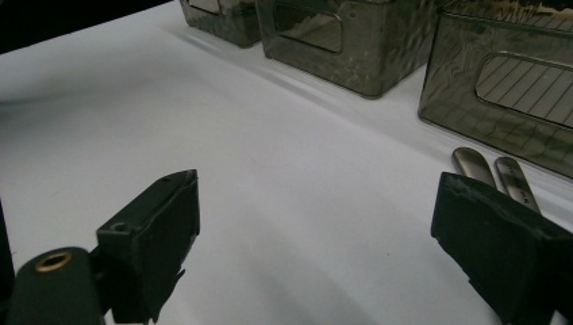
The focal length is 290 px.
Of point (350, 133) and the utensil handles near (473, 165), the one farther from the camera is point (350, 133).
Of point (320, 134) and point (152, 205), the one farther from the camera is point (320, 134).
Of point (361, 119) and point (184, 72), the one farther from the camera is point (184, 72).
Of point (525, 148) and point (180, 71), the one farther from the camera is point (180, 71).
